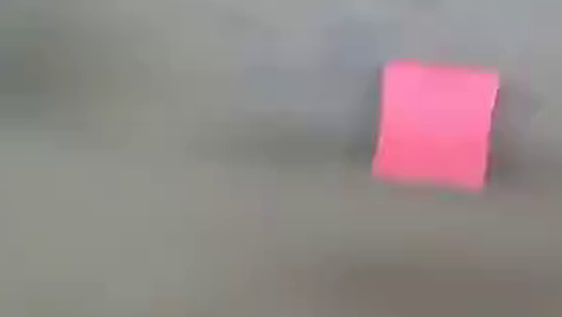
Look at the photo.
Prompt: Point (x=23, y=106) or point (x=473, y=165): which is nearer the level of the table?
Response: point (x=23, y=106)

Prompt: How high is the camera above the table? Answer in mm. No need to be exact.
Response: 529

